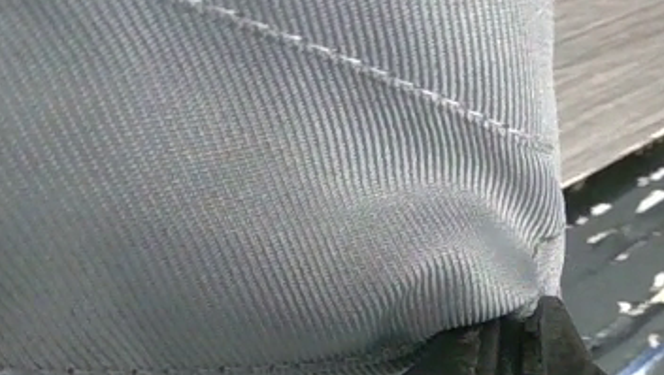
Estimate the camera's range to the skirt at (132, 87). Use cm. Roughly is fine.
Roughly 14 centimeters.

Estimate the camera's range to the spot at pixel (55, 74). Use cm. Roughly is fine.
Roughly 14 centimeters.

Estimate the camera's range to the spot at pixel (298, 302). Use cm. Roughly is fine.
Roughly 14 centimeters.

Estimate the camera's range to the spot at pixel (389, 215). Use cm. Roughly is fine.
Roughly 14 centimeters.

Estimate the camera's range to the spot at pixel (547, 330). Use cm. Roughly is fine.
Roughly 12 centimeters.

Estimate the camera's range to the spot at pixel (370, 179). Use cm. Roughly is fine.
Roughly 14 centimeters.

